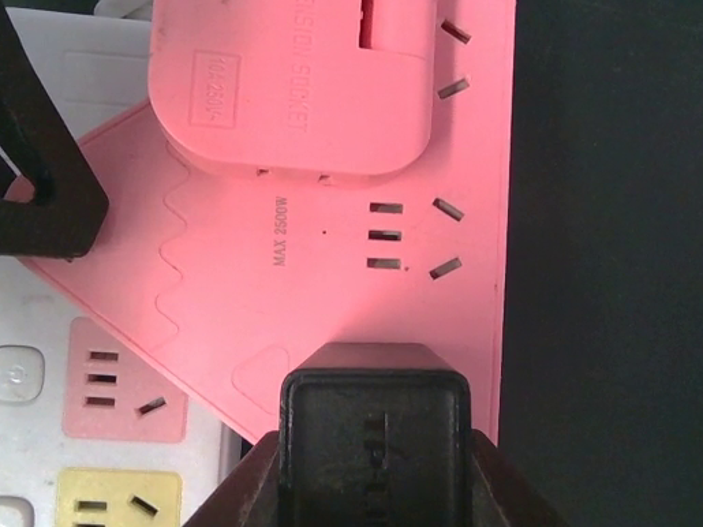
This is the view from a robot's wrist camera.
From where the picture was taken, point 411,483 is about 0.080 m away.
Between point 47,412 and point 294,294, the one that lies farther from the camera is point 47,412.
The camera's distance to point 254,291 comes out to 0.123 m.
Between point 553,414 and point 242,397, the nearer to the camera turns out to be point 242,397.
Point 47,412 lies at a distance from point 254,291 of about 0.076 m.
The distance from the camera to point 26,423 is 0.147 m.
Point 411,483 lies at a distance from point 242,397 of about 0.054 m.
